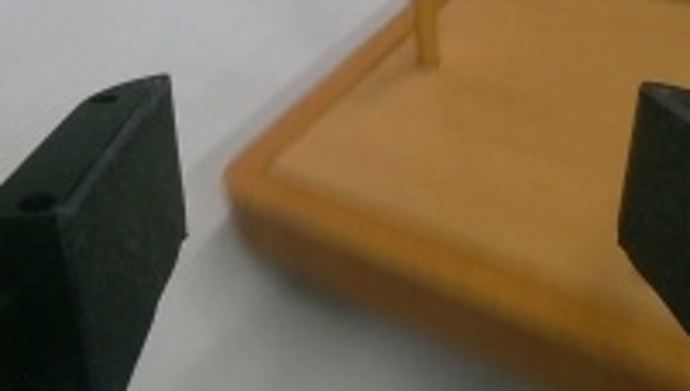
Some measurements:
Verify: the surface at [492, 330] has smaller depth from the camera than the surface at [197, 145]. Reply YES or NO.

YES

Between the surface at [427, 118] and the board seen at [588, 135], how far is it in m?

0.039 metres

Under 0.1 metres from the camera, the board seen at [588, 135]? Reply YES or NO.

NO

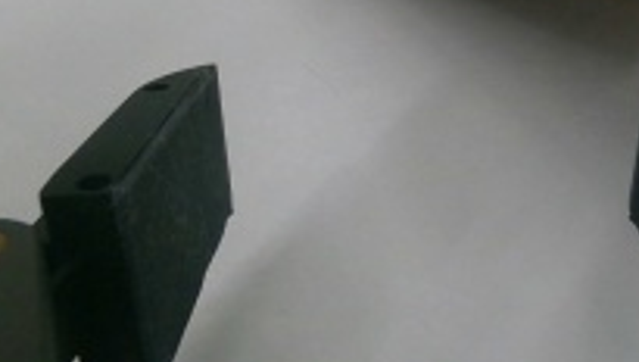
Between the surface at [157, 263] and the surface at [413, 338], how far is it in m?

0.067 metres

Under 0.3 metres from the camera, the surface at [543, 207]? Reply YES or NO.

YES

